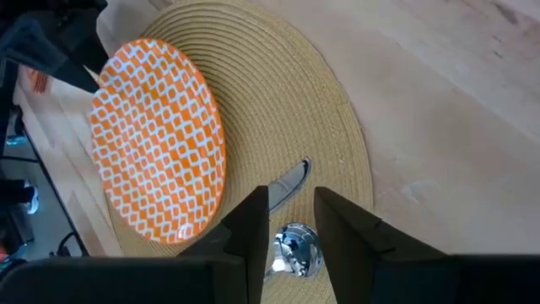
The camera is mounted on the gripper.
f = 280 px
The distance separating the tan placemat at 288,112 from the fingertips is twelve centimetres.
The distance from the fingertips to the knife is twelve centimetres.
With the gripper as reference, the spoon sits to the right.
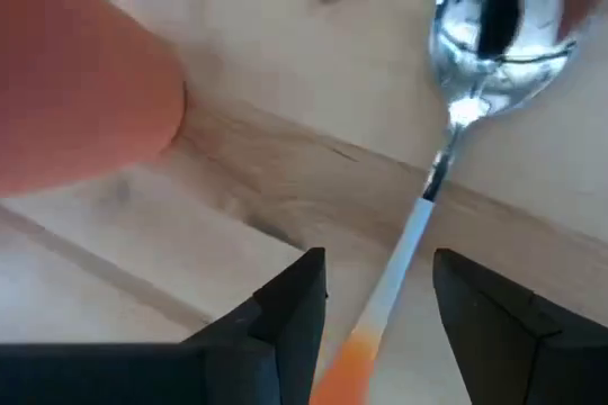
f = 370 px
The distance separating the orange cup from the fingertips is ten centimetres.
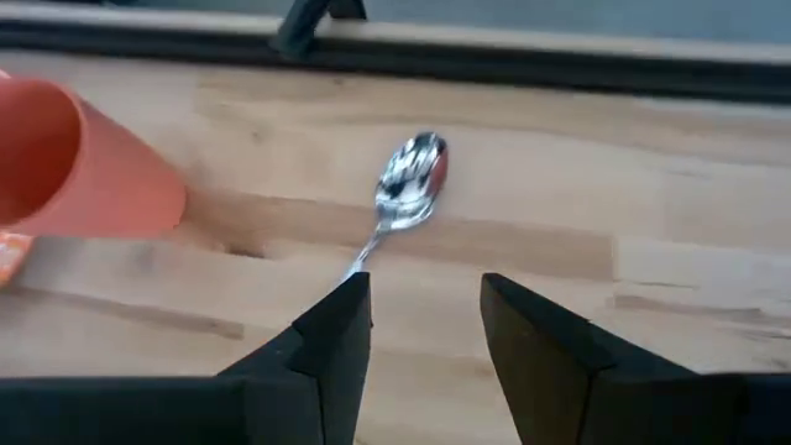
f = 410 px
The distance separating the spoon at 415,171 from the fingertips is seventeen centimetres.
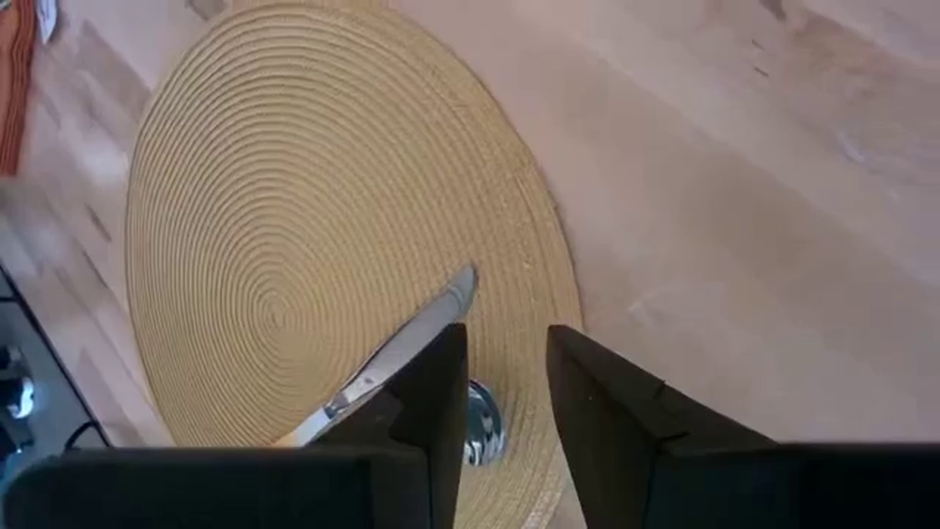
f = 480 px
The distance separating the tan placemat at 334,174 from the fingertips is eighteen centimetres.
